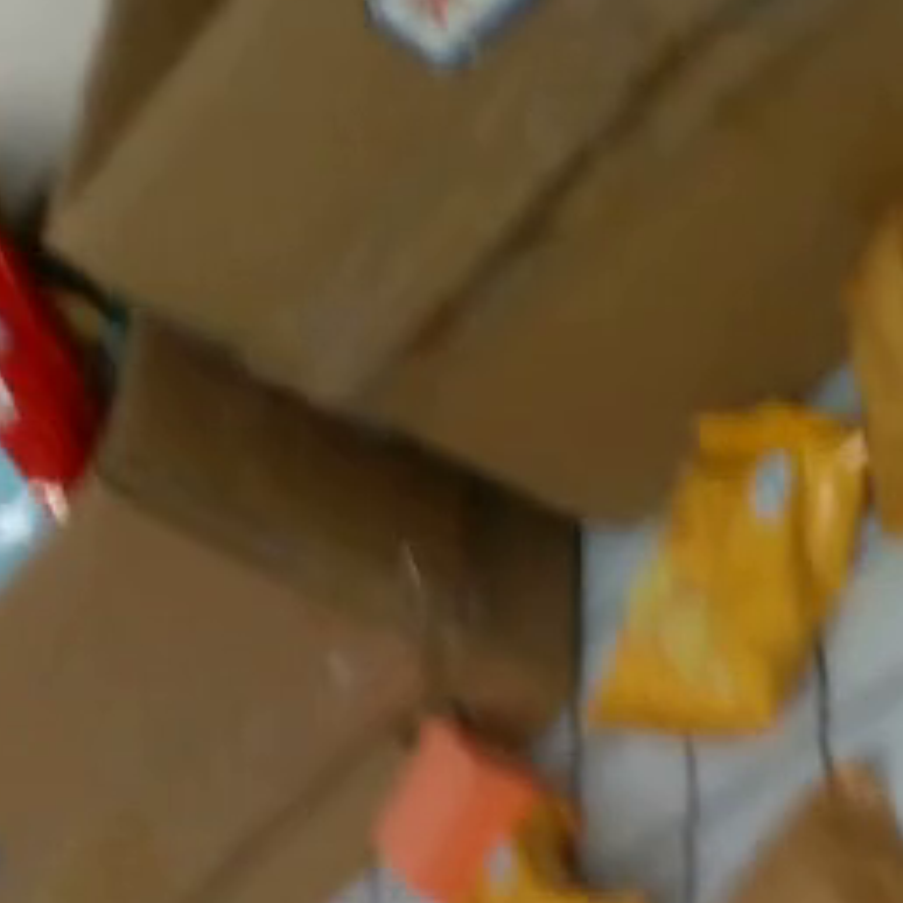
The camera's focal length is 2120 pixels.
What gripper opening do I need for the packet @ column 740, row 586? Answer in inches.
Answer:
I'd estimate 1.8 in.
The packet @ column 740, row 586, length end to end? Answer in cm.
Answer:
around 8.4 cm
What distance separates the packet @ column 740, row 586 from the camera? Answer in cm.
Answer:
Somewhere near 51.1 cm.
